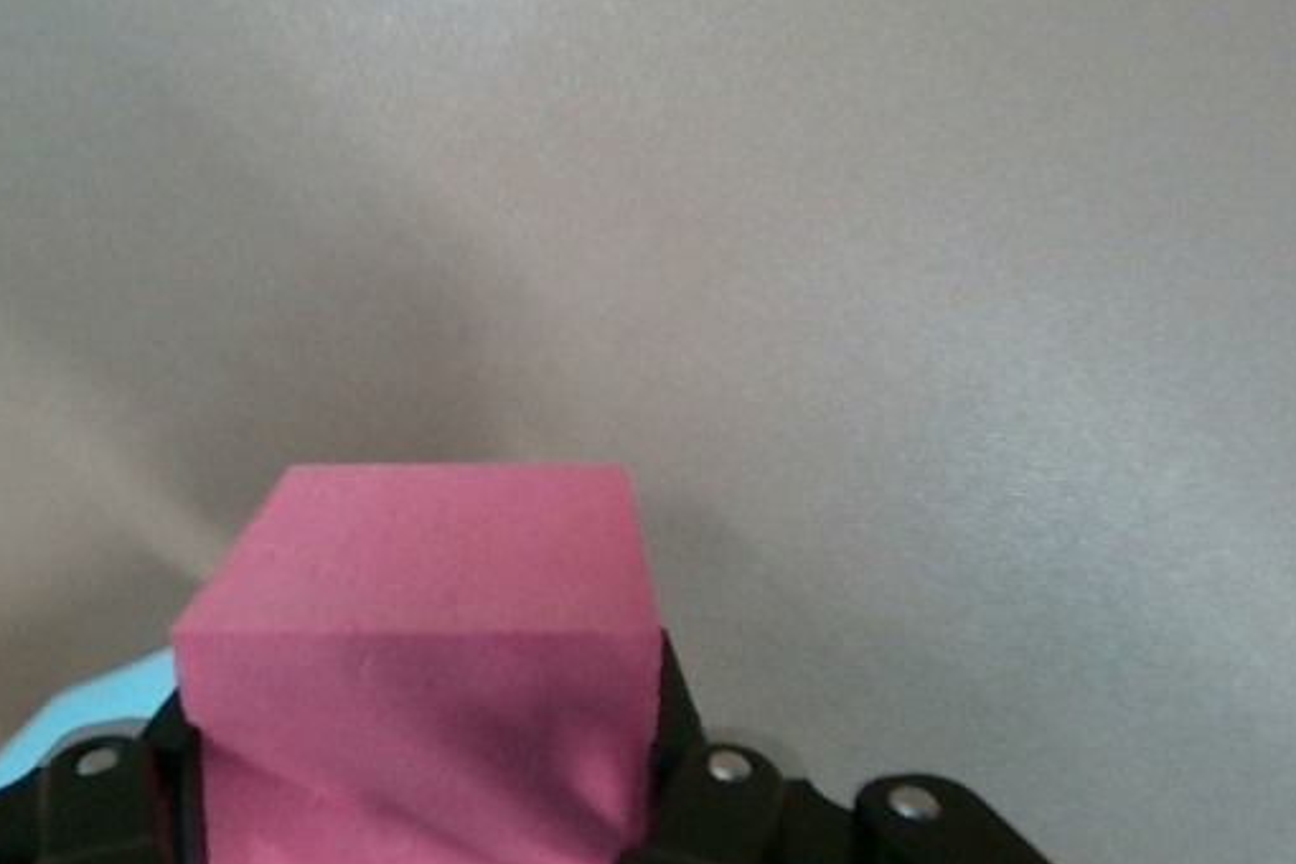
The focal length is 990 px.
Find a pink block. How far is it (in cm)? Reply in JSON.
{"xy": [423, 649], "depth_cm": 12.0}
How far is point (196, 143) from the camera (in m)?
0.233
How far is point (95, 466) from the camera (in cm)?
24.7
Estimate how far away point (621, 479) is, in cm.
17.4
